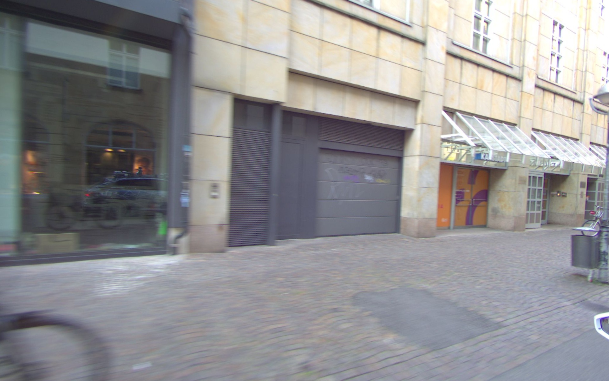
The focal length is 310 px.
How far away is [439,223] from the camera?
37.4 feet

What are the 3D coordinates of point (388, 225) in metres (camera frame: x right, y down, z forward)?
(2.54, 0.98, 9.74)

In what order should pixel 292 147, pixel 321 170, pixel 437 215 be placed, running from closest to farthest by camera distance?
pixel 292 147
pixel 321 170
pixel 437 215

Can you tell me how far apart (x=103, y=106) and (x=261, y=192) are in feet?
26.1

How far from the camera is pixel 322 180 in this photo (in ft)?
27.6

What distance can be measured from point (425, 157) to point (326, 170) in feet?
10.1

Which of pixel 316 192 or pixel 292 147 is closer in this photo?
pixel 292 147

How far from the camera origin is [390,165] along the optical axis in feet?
31.6

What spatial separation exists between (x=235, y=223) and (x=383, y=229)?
15.9ft

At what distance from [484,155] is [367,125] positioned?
5.09m

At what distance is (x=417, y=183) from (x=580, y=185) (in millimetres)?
13647

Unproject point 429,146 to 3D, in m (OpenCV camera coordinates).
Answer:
(3.65, -1.32, 9.30)

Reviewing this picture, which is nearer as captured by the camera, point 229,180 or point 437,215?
point 229,180

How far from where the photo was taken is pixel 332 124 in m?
8.29

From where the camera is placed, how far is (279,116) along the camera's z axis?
7.51m

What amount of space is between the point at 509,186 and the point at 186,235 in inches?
458

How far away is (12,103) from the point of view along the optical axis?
4884 millimetres

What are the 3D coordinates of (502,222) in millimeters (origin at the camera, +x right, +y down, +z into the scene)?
(7562, 1103, 12068)

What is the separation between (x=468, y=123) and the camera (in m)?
10.3

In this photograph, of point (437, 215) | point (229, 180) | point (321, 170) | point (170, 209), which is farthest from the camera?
point (437, 215)

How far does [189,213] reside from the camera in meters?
6.01

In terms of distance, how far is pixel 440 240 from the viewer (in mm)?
8832
